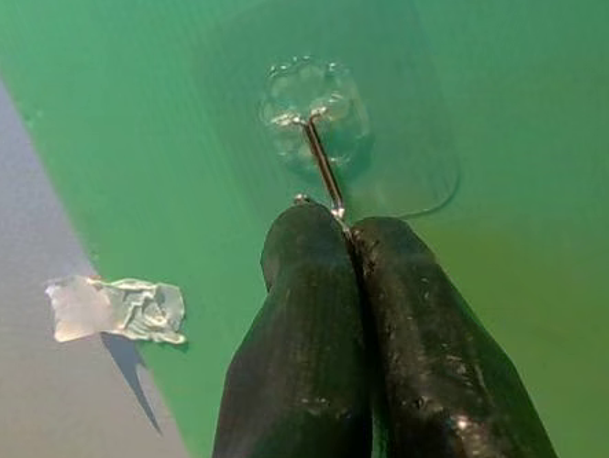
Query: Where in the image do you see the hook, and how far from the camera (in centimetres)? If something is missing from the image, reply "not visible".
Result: column 325, row 160, 13 cm
